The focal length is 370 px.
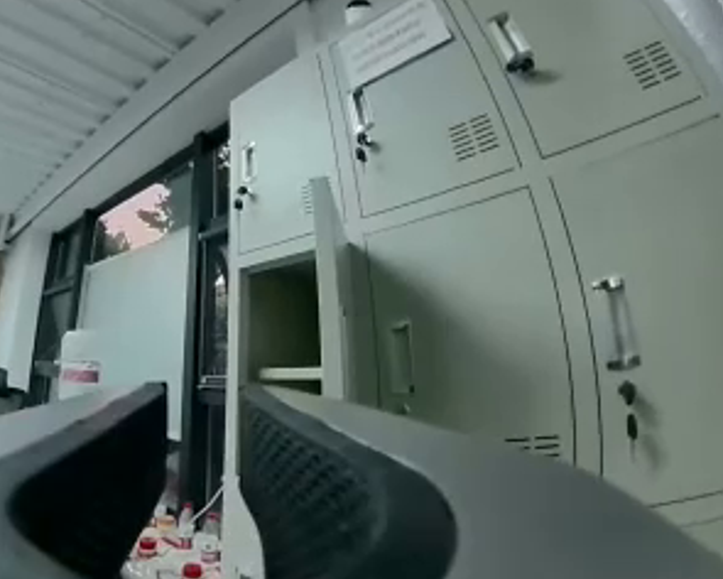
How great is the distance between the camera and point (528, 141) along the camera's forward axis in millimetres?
540

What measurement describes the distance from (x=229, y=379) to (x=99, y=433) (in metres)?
0.710

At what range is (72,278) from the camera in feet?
8.816

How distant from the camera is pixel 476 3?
0.585m

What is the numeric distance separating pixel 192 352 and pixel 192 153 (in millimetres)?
1304

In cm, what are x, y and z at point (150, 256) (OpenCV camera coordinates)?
(-137.0, -17.9, 218.9)

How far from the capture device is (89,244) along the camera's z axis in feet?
8.848

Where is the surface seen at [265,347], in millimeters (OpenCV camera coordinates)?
(-196, 128, 795)

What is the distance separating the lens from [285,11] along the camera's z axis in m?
1.416

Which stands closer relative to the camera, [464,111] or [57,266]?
[464,111]

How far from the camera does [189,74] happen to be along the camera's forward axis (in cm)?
162.6

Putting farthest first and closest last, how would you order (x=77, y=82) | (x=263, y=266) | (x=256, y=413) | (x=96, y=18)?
(x=77, y=82) → (x=96, y=18) → (x=263, y=266) → (x=256, y=413)

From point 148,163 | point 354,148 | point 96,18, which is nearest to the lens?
point 354,148

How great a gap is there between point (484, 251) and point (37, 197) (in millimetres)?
3994

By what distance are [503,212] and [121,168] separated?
2.677 metres

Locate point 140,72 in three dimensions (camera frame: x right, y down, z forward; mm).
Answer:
(-1256, -1310, 1701)

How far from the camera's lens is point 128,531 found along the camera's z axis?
7.7 cm

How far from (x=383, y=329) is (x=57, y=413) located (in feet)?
1.811

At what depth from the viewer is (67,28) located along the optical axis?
1.207 metres

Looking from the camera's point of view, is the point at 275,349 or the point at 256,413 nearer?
the point at 256,413

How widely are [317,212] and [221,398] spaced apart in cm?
151.1

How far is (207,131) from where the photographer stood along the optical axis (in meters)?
2.023

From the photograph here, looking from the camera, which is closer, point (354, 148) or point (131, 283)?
point (354, 148)
